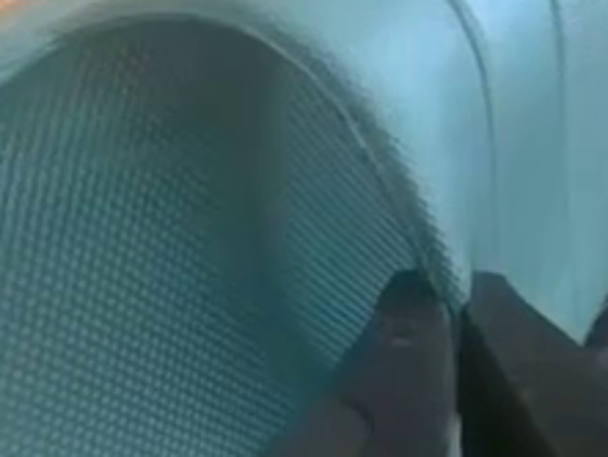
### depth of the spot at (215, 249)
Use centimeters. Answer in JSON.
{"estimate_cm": 13.0}

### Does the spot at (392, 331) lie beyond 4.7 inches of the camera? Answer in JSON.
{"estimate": false}

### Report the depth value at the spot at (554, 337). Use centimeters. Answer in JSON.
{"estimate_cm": 8.5}

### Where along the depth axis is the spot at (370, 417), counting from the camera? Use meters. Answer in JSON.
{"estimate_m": 0.070}

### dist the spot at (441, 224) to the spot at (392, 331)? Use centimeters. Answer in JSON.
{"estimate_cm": 1.5}

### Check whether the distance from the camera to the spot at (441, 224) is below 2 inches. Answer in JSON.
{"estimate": false}

